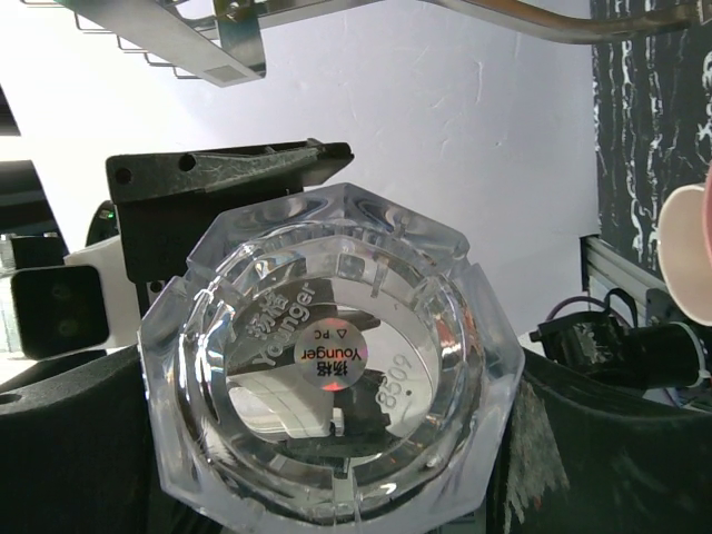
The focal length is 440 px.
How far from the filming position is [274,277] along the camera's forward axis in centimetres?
8.3

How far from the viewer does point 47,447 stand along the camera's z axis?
0.066 metres

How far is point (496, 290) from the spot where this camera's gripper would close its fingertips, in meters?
0.651

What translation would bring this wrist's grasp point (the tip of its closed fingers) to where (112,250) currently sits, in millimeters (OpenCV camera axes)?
(-114, -27, 68)

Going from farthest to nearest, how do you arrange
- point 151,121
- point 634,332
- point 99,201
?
point 99,201 → point 151,121 → point 634,332

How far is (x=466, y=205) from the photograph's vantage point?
0.709 metres

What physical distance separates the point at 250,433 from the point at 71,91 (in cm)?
85.6

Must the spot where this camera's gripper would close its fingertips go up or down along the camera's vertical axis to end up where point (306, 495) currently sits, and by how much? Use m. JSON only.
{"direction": "down", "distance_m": 0.023}

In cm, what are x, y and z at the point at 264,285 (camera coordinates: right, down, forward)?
(-1.8, 0.3, 8.3)

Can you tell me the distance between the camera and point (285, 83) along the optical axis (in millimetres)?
685

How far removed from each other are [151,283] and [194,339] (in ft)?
0.507

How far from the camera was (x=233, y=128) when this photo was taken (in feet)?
2.344

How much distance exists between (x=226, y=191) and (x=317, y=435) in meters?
0.142

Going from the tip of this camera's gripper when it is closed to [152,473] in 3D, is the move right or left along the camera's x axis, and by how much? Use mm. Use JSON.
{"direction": "left", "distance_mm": 39}

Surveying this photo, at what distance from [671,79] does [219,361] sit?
50.6 cm

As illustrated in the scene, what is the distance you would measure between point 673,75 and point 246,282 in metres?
0.495

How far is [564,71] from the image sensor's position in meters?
0.627

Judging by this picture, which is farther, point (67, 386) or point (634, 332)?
point (634, 332)

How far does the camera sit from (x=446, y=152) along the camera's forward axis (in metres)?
0.687

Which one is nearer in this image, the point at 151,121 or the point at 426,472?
the point at 426,472

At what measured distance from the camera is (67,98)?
0.727 meters

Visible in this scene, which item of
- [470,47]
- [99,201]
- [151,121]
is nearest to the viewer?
[470,47]

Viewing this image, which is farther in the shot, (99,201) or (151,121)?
(99,201)

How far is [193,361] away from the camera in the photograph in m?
0.081

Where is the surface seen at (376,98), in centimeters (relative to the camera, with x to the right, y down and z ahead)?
(3.1, -26.7, 67.4)

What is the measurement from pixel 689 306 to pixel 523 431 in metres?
0.269

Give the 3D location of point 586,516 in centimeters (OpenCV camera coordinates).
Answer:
(3.8, 4.1, 7.2)
